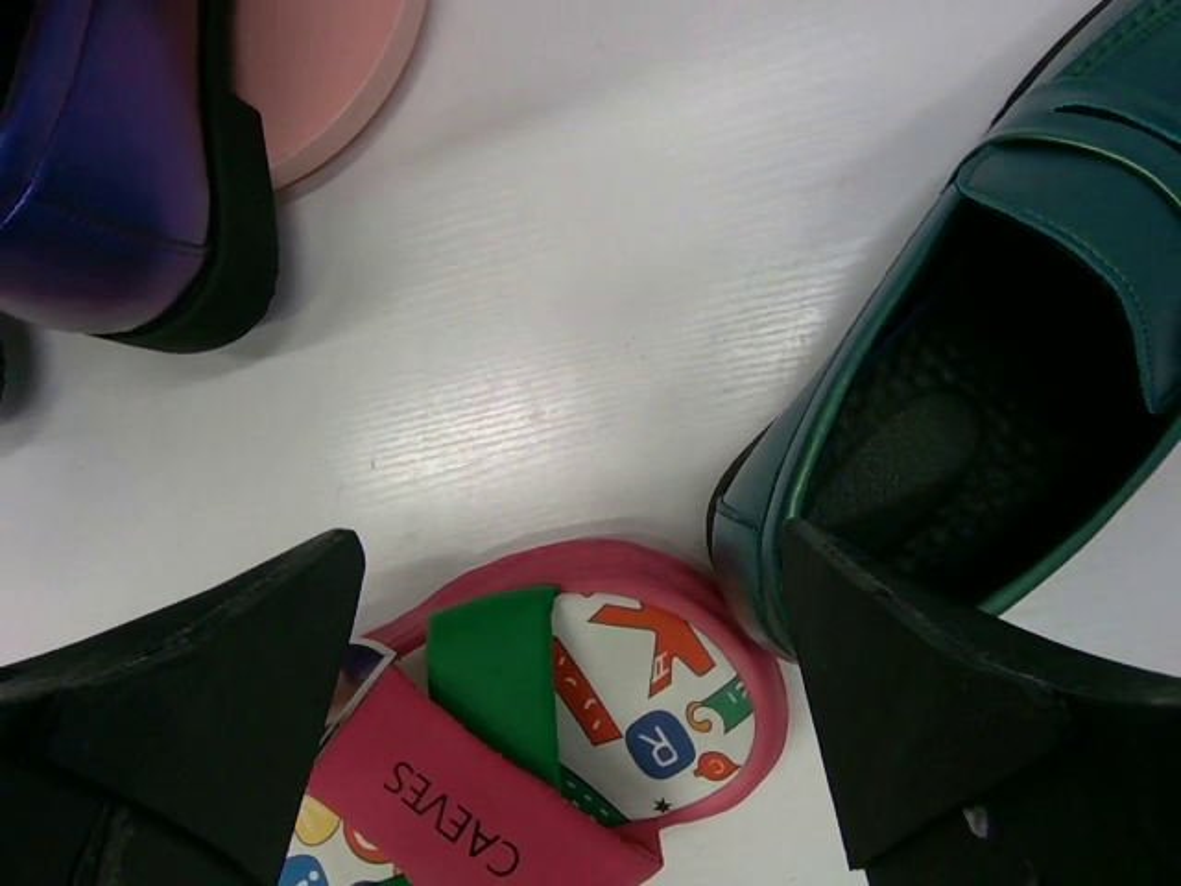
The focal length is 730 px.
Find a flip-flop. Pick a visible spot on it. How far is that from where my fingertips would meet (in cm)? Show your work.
Where the fingertips would meet: at (568, 542), depth ≈ 14.9 cm
Flip-flop: at (552, 737), depth ≈ 22.6 cm
Ahead = object depth - fingertip depth = 22.6 - 14.9 = 7.7 cm
Right of the fingertips ≈ -0.8 cm
Down from the fingertips ≈ 7.0 cm
Straight-line distance = √(ahead² + right² + down²) = √(7.7² + (-0.8)² + 7.0²) = 10.4 cm
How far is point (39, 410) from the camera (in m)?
0.315
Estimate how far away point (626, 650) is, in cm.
24.3
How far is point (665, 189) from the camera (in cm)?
27.1
